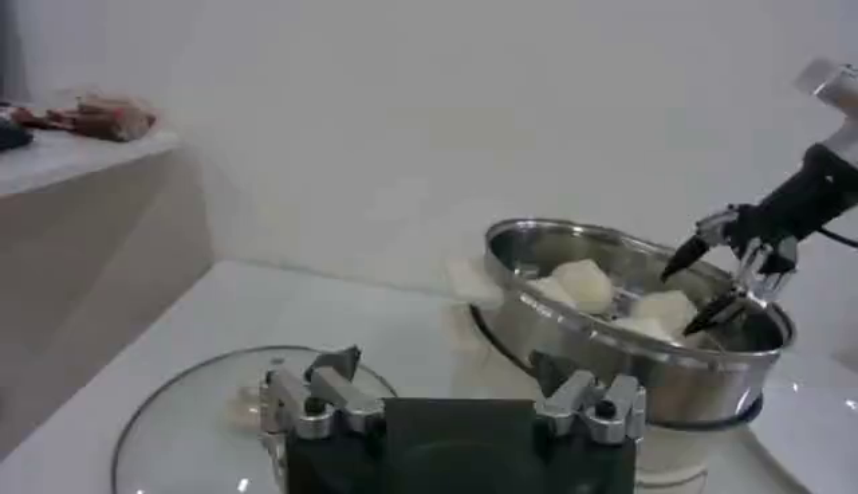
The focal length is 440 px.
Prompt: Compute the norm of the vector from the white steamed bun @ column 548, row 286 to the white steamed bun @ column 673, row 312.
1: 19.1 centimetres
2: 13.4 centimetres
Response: 2: 13.4 centimetres

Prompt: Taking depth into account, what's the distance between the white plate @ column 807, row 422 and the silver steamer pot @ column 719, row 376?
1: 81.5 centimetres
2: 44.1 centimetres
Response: 2: 44.1 centimetres

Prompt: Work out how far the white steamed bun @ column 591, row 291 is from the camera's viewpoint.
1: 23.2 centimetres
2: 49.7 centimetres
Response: 2: 49.7 centimetres

